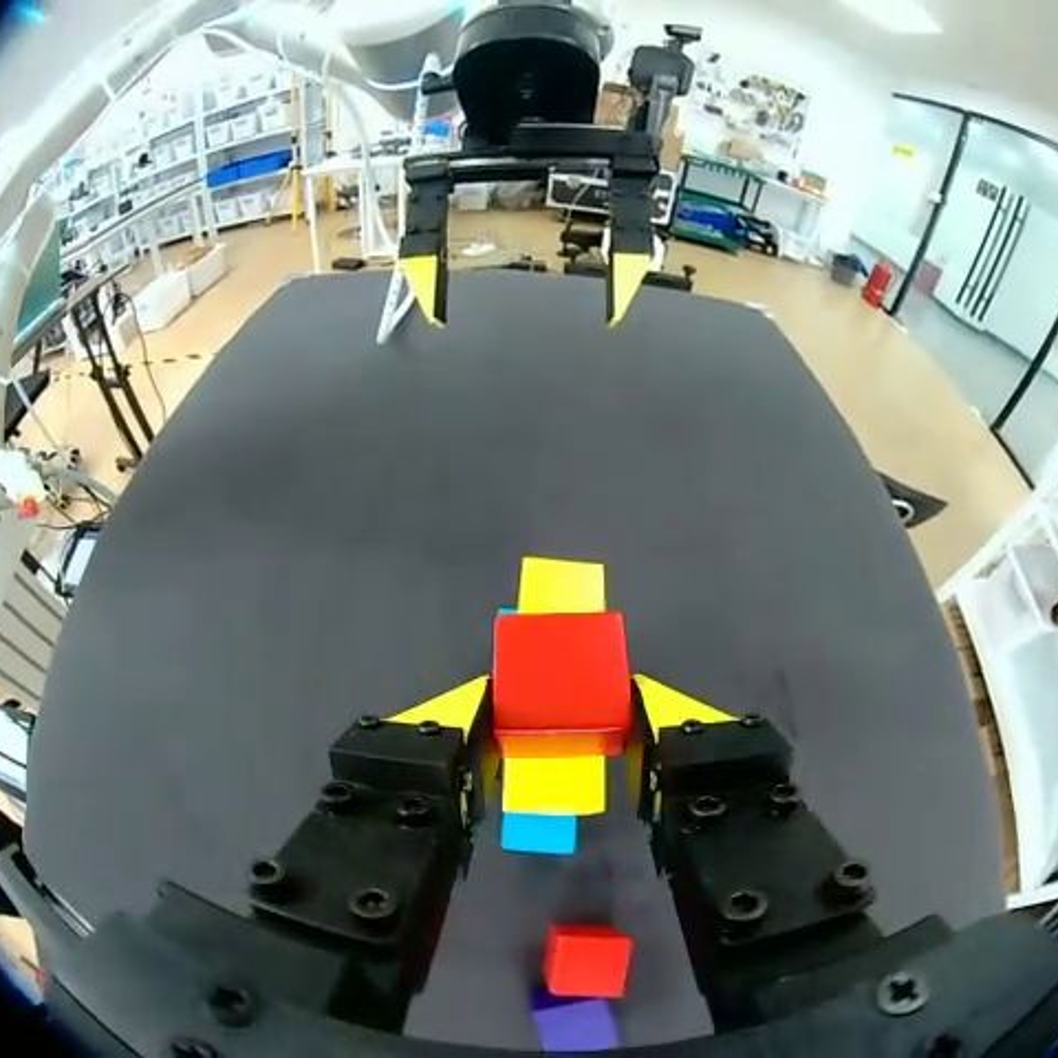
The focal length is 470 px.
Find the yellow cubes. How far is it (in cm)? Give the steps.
Location: (560, 587)
Edges: (519, 585), (605, 585)
Span in pixels = 605 − 519 = 86 px
Actual span ≈ 3.1 cm
Distance from the camera = focal length × actual span / span in pixels = 470 × 3.1 / 86 = 16.9 cm
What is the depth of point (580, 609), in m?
0.160
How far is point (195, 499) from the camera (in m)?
0.260
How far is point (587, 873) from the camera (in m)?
0.168
